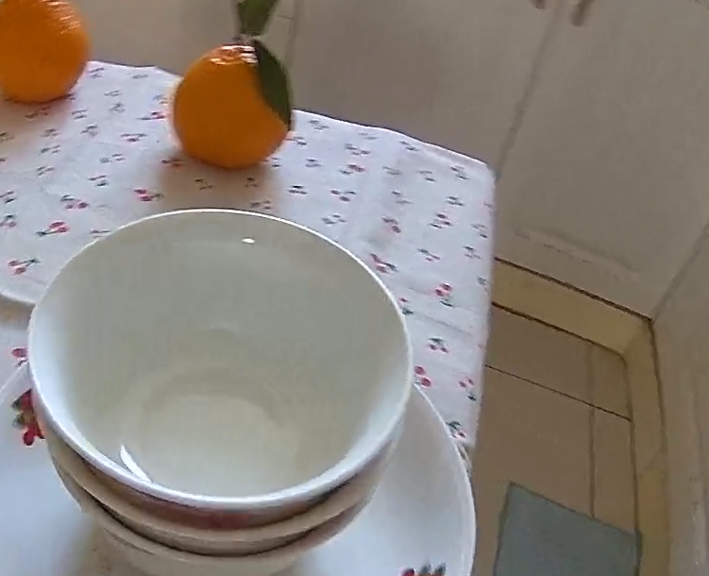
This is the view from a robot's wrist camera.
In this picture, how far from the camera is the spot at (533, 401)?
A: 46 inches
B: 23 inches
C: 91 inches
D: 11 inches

A

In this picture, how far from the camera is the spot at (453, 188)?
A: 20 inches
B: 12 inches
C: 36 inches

A

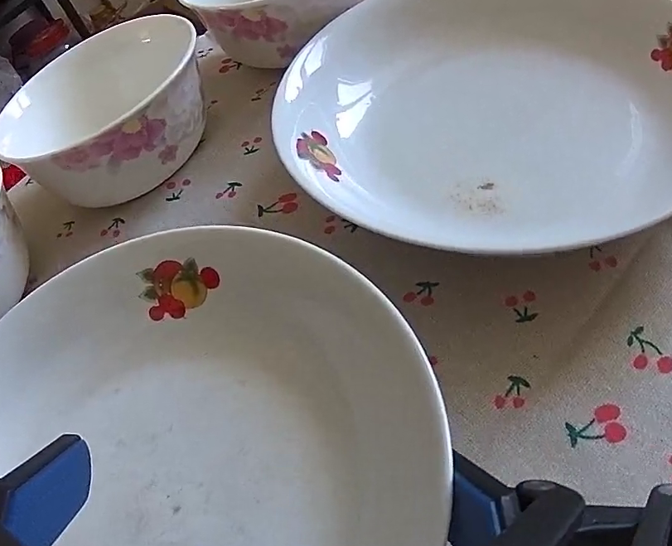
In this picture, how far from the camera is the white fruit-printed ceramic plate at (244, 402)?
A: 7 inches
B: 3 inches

A

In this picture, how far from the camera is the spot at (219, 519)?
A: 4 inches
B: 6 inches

B

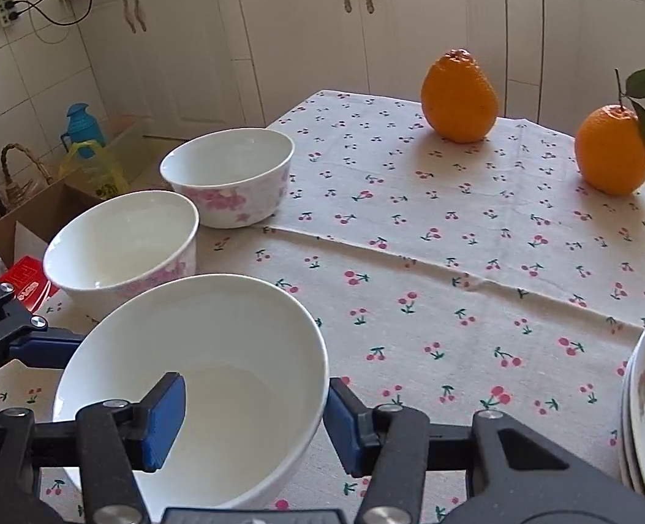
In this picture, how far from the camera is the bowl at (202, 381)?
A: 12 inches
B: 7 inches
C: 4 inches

B

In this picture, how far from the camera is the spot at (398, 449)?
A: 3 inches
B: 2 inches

A

